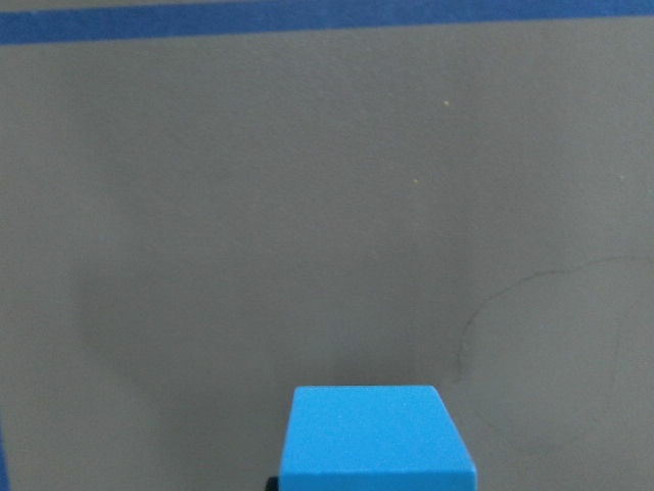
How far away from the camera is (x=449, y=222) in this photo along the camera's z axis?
0.577 ft

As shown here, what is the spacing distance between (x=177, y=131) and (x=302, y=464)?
11.7 centimetres

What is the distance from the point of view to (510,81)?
171mm

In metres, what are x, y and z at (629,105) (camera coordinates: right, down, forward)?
(0.113, -0.051, 0.175)

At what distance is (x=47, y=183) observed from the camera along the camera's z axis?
16.6cm

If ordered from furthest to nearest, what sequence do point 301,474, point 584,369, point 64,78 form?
point 584,369 → point 64,78 → point 301,474

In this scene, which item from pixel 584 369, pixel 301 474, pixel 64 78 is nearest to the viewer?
pixel 301 474

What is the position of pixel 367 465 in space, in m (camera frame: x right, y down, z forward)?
(0.010, 0.055, 0.117)

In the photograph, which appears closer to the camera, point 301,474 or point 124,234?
point 301,474

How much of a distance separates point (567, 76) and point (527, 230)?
58 mm

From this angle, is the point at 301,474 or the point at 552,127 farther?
the point at 552,127

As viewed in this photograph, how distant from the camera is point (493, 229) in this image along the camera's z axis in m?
0.18

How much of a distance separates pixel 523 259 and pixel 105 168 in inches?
6.18

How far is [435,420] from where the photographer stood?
0.445 ft

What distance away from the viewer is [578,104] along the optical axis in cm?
17.4

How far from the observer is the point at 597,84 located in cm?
17.3

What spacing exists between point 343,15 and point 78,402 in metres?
0.17

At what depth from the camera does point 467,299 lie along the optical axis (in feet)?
0.59

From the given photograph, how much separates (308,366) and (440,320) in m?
0.05

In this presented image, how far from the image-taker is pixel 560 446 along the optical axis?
0.19 metres

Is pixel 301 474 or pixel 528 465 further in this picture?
pixel 528 465

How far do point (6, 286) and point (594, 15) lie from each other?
23.4cm

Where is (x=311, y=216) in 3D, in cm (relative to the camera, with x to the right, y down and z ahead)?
(-0.6, -1.0, 17.3)
